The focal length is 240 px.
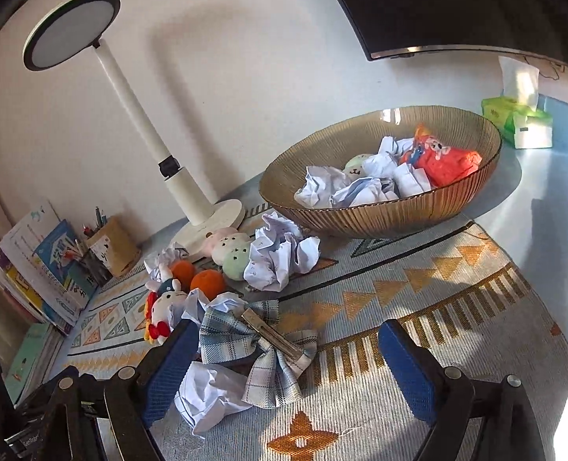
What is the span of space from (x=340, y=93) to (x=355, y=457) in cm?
47.6

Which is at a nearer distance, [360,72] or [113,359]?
[113,359]

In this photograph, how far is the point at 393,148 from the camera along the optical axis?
25.5 cm

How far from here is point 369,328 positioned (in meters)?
0.153

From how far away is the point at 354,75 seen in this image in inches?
14.11

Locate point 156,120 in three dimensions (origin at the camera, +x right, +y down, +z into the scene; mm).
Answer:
(-244, -218, 388)

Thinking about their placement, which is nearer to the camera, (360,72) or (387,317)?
(387,317)

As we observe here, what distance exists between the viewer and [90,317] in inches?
15.41

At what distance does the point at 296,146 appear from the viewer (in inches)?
13.22

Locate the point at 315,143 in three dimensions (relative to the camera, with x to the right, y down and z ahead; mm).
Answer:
(46, -130, 342)

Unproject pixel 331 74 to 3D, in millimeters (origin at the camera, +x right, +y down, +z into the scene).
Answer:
(81, -278, 359)

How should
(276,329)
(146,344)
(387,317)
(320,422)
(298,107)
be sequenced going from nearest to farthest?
(320,422)
(387,317)
(276,329)
(146,344)
(298,107)

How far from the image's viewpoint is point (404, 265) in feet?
0.595

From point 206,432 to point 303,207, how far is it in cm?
22.8

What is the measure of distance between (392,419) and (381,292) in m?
0.098

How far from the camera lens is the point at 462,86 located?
33.9cm

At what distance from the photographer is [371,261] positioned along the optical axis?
0.203m

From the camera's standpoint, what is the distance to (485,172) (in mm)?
121

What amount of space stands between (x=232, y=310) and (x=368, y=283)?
0.108 m

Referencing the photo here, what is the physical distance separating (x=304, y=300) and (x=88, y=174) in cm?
57.0

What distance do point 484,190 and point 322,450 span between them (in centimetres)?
28.8

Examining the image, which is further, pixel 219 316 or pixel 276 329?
pixel 276 329

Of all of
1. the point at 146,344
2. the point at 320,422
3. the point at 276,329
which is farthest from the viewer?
the point at 146,344
